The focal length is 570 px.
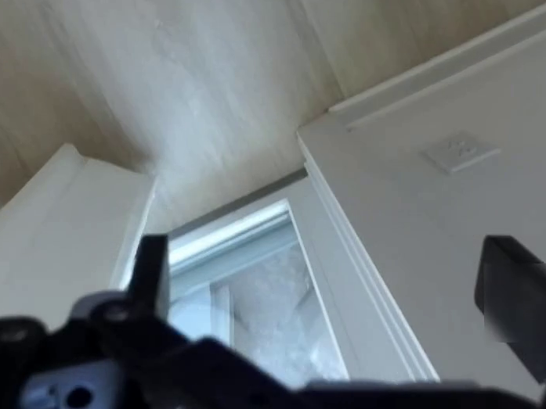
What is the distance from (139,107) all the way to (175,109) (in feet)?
0.24

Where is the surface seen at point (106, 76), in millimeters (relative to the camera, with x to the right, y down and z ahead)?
(-333, -258, 1120)

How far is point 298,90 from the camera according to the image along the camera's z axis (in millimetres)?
1168

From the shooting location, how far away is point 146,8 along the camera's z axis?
108.1cm

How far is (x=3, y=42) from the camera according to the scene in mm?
1078

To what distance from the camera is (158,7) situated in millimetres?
1084

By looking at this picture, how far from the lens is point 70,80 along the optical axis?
1.12m

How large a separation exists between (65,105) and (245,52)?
38.1 cm

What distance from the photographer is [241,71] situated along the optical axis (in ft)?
3.75

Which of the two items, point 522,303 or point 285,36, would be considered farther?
point 285,36

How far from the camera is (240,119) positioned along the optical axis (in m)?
1.18

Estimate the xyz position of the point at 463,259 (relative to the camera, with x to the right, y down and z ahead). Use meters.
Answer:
(0.181, 0.052, 0.576)

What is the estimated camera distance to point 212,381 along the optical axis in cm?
8.8

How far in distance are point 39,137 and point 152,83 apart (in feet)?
0.87

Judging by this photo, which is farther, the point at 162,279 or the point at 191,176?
the point at 191,176

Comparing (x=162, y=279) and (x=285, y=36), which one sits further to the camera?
(x=285, y=36)

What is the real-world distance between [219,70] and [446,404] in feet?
3.59

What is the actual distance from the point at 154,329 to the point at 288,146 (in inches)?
43.72

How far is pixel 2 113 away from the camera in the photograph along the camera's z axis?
112.7 cm

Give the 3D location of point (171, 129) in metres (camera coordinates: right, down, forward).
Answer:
(-0.210, -0.156, 1.171)

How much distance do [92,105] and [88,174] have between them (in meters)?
0.15
